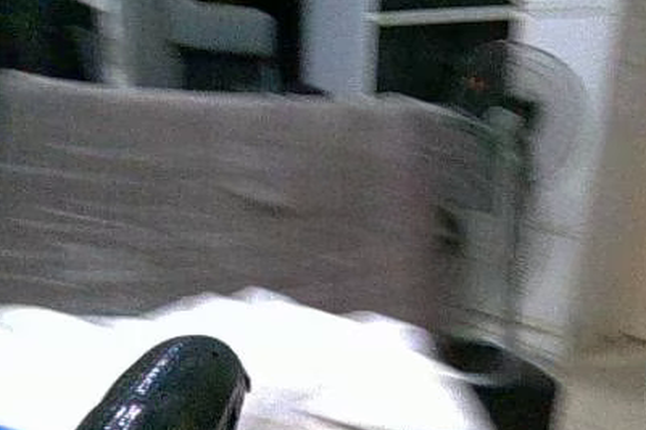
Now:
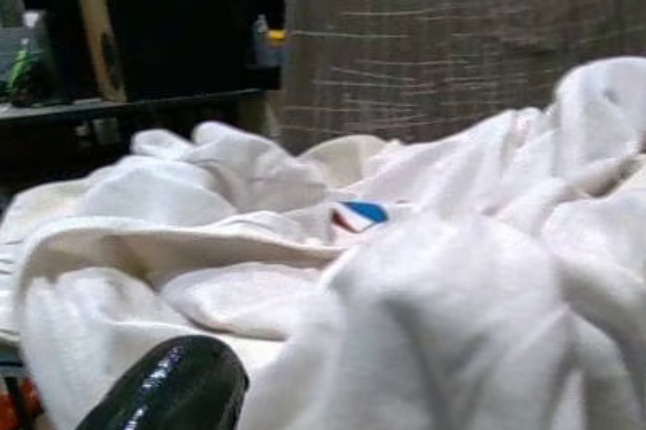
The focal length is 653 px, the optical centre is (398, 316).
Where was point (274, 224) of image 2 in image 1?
out of view
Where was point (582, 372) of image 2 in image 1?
out of view
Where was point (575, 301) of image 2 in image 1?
out of view
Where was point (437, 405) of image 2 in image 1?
out of view
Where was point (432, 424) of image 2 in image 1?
out of view
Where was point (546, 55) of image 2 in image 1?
[282, 213]
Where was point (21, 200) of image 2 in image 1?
out of view
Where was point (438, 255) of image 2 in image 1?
out of view
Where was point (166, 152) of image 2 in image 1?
out of view
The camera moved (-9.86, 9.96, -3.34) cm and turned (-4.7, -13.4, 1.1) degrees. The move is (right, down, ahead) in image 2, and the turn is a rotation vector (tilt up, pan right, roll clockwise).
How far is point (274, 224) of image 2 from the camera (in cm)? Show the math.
In image 1: out of view, so can't triangulate
Depth ≈ 28.6 cm
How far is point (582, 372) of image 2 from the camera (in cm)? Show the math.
In image 1: out of view, so can't triangulate
Depth ≈ 13.0 cm
